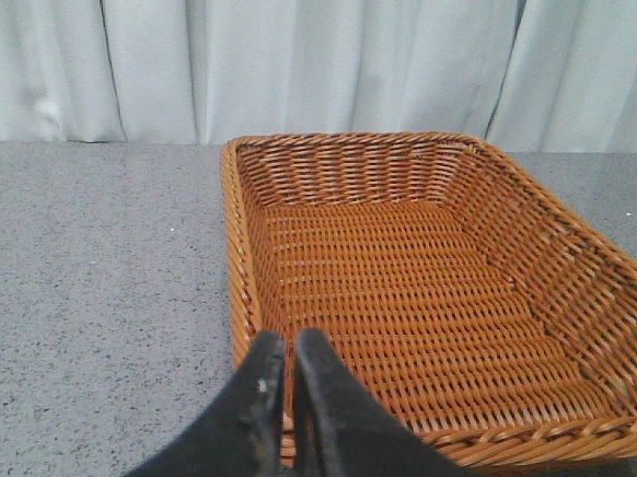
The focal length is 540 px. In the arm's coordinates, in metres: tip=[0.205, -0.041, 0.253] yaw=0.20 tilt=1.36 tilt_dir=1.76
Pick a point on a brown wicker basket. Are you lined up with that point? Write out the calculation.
Brown wicker basket: at (247, 284)
Going straight down, the gripper lands: below the image
Offset right in the image ~ -0.012 m
Offset up in the image ~ 0.148 m
Image right, in the arm's axes = (cos(yaw), sin(yaw)) = (cos(0.20), sin(0.20)) = (0.980, 0.199)
Image up, in the arm's axes = (-sin(yaw), cos(yaw)) = (-0.199, 0.980)
Move = offset right * image right + offset up * image up = -0.012 * (0.980, 0.199) + 0.148 * (-0.199, 0.980) = (-0.041, 0.143) m
Goal = tip + move = (0.205, -0.041) + (-0.041, 0.143) = (0.164, 0.102) m
Distance to move = sqrt((-0.041)**2 + 0.143**2) = 0.149 m
Lined up (within 0.02 m)? 0.149 >= 0.02, so no
